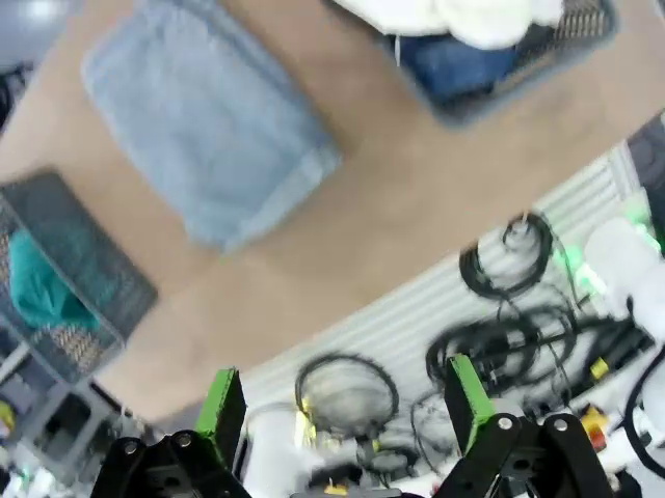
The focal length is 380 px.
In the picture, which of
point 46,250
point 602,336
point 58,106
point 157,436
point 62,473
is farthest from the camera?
point 157,436

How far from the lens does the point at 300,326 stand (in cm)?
53.8

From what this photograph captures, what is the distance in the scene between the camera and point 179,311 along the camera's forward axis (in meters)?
0.545

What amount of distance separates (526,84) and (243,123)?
0.958ft

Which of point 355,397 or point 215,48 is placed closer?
point 215,48

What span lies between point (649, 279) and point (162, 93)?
719mm

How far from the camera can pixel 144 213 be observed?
47.5 cm

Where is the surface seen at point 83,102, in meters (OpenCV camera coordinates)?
(-0.339, -0.204, 0.409)

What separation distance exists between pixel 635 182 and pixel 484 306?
0.392m

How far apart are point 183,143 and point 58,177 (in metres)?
0.243

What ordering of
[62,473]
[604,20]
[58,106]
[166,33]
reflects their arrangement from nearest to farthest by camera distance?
[604,20]
[166,33]
[58,106]
[62,473]

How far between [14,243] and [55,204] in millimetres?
108

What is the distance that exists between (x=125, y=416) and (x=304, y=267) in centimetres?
219.9

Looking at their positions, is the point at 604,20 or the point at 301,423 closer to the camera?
the point at 604,20

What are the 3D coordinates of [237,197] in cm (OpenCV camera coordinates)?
(-10.7, -6.0, 41.8)

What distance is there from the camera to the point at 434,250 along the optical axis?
0.470 metres

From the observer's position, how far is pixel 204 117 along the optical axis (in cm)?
39.5

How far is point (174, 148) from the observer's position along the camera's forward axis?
402mm

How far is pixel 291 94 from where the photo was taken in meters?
0.385

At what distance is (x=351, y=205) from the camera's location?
17.79 inches

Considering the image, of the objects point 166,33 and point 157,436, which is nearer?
point 166,33

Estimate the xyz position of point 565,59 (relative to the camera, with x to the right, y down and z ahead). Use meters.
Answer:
(0.205, -0.167, 0.253)

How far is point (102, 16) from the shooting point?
35.7 centimetres
